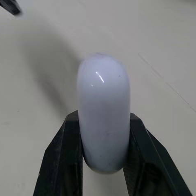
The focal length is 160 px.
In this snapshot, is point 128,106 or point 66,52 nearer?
point 128,106

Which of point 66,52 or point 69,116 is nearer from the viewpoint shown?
point 69,116

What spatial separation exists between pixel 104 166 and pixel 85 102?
0.027 metres

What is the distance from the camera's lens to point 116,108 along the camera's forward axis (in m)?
0.061

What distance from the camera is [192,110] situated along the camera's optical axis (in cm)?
22.9

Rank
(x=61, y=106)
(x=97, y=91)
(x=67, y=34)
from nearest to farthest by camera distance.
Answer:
(x=97, y=91) → (x=61, y=106) → (x=67, y=34)

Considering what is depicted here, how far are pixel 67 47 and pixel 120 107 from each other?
0.236 meters

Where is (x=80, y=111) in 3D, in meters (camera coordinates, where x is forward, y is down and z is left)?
(0.064, 0.006, 0.007)

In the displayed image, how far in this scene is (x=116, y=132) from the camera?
0.206 feet

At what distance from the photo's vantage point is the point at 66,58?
10.12 inches

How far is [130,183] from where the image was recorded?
2.72 inches

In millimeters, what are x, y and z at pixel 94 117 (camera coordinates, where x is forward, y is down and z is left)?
(61, 7, 2)

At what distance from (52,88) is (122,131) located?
0.570 ft

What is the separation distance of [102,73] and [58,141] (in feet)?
0.106

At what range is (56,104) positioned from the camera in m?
0.207

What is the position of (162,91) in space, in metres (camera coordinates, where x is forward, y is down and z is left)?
(0.237, -0.010, -0.093)

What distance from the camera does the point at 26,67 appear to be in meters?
0.233

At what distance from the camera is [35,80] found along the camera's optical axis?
0.732 ft

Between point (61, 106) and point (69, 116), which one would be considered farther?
point (61, 106)

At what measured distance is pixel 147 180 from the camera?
0.060 m

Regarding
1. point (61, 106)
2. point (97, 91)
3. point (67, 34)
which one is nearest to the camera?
point (97, 91)

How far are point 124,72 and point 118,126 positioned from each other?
2.2 cm

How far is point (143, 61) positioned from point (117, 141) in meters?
0.227
